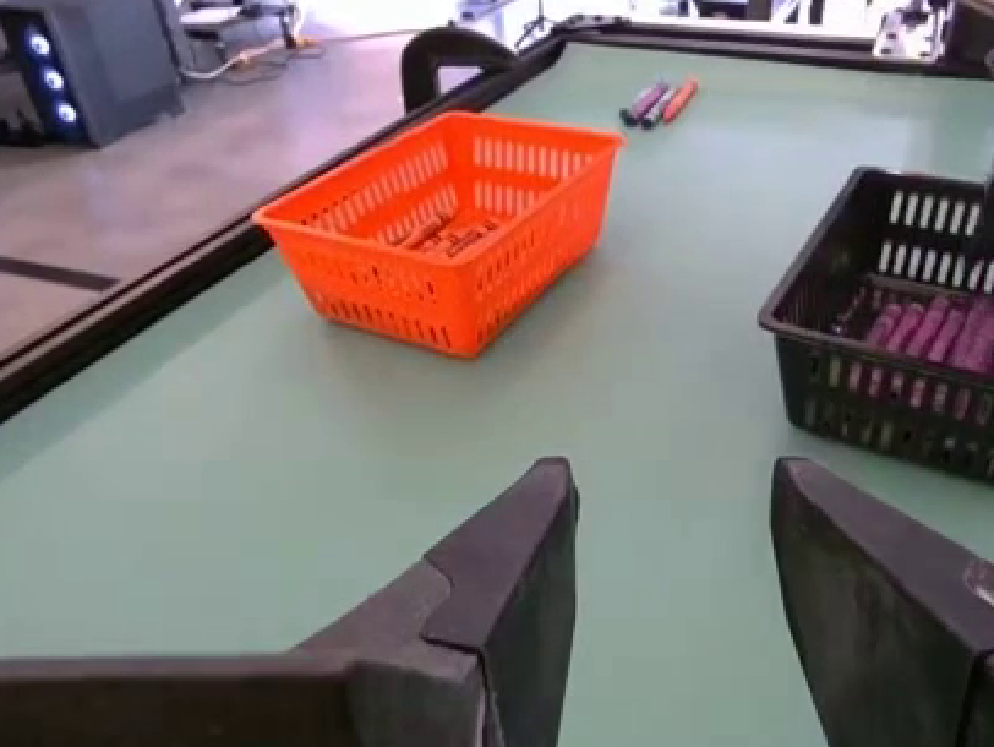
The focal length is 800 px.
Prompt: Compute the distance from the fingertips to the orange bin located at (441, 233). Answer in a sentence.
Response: Measured from the fingertips, the orange bin located at (441, 233) is 37.3cm away.

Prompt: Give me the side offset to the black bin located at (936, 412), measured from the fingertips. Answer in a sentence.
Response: To line the gripper up with the black bin located at (936, 412), it needs to move 10.8cm right.

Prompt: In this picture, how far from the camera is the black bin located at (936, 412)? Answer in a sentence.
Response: The distance from the camera to the black bin located at (936, 412) is 28.0cm.

